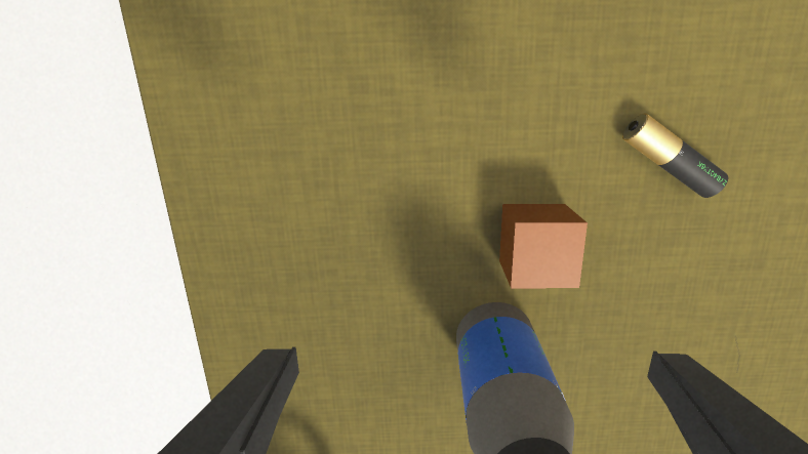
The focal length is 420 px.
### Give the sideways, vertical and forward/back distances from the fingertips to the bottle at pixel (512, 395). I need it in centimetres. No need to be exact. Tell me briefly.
2 cm right, 5 cm down and 4 cm forward to get there.

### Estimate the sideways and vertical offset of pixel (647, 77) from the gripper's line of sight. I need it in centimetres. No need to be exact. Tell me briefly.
It needs 9 cm right and 7 cm up.

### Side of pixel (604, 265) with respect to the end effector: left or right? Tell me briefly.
It's right for pixel (604, 265).

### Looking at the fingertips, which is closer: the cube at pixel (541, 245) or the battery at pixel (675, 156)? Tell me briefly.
Looks like the cube.

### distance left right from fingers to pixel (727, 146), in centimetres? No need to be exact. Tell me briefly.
Roughly 13 cm right.

